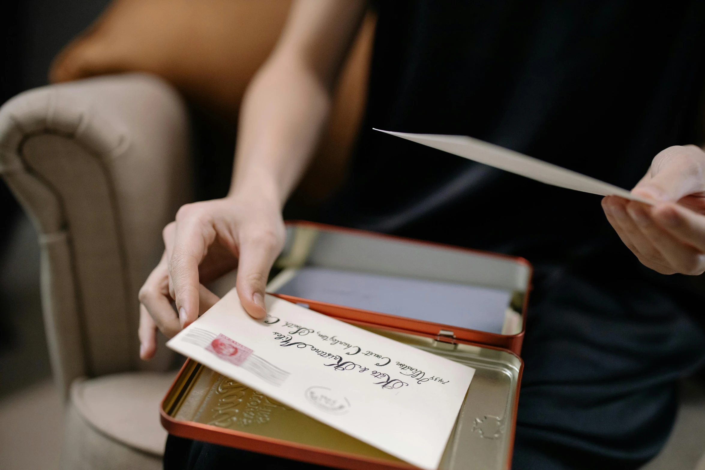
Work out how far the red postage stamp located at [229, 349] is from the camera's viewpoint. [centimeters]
35.9 cm.
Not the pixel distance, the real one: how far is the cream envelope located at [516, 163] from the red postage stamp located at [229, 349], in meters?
0.200 m.
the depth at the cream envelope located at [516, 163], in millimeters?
331 mm.
